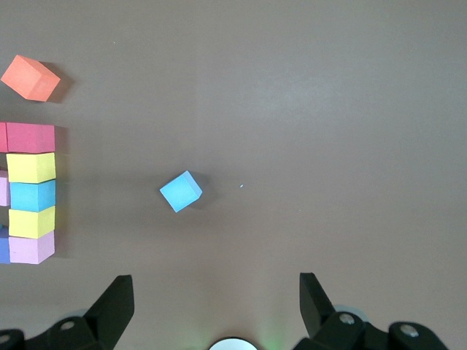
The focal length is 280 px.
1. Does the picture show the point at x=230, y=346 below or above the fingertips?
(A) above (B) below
(B)
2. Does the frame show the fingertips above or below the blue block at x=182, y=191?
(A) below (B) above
(A)
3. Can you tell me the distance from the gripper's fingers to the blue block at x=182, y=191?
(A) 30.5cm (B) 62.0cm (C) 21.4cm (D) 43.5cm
(D)
